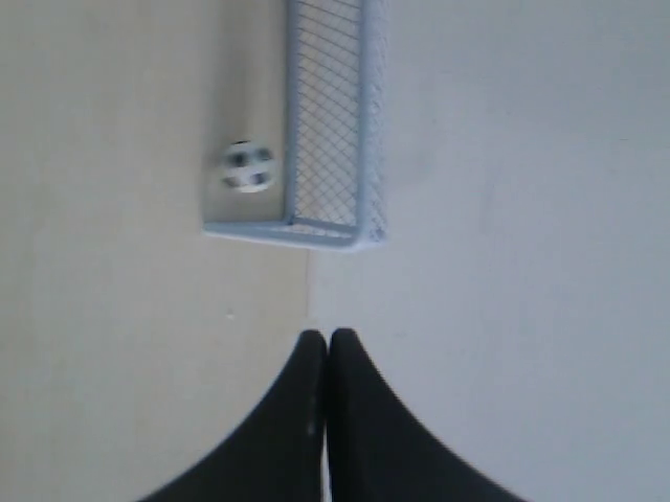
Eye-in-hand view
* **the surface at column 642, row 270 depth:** 30 cm
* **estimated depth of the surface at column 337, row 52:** 40 cm
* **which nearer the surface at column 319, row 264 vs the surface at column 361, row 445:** The surface at column 361, row 445
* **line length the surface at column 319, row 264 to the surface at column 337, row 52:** 17 cm
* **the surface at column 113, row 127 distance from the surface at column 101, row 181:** 3 cm
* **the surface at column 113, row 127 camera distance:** 29 cm
